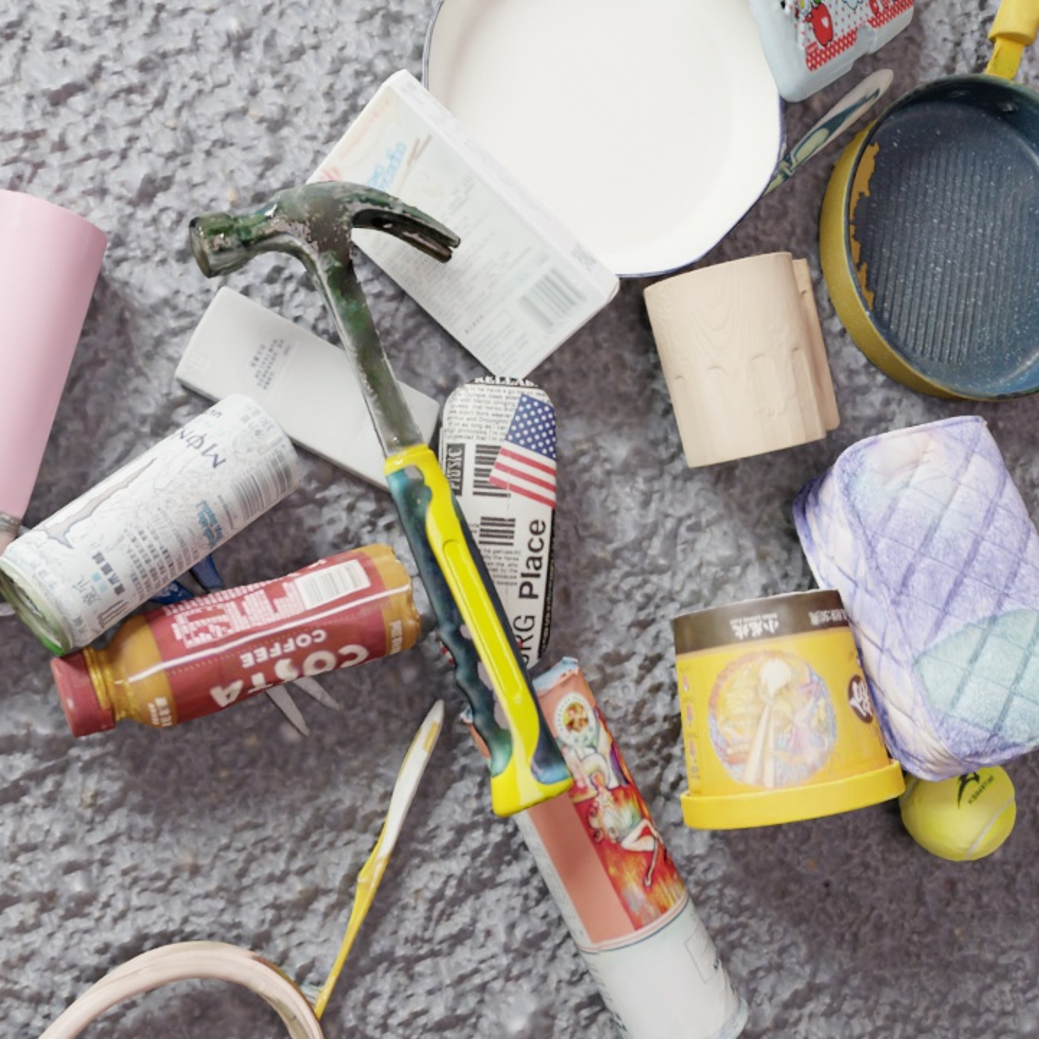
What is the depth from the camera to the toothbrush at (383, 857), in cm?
70.1
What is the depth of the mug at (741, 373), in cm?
75.2
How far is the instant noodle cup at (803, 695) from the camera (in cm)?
72.2
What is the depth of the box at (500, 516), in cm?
71.7
